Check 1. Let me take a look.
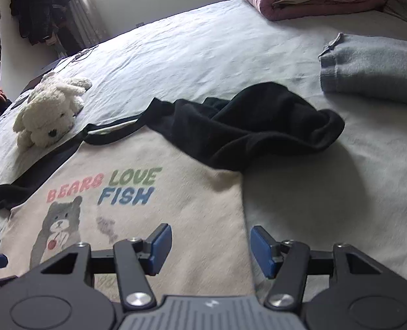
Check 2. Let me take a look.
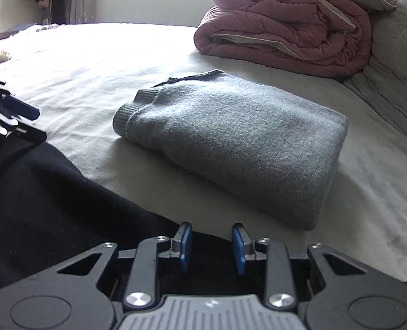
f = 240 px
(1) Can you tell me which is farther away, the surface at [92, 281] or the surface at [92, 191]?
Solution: The surface at [92, 191].
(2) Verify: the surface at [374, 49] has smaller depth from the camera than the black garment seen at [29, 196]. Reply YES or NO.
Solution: NO.
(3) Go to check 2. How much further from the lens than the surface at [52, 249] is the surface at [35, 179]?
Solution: 37 millimetres.
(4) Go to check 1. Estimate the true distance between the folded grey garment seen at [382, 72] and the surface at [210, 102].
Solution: 252 millimetres.
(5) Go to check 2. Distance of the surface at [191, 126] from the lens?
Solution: 187 millimetres.
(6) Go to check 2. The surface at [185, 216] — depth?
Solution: 172 millimetres.
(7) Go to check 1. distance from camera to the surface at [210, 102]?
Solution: 351 millimetres.
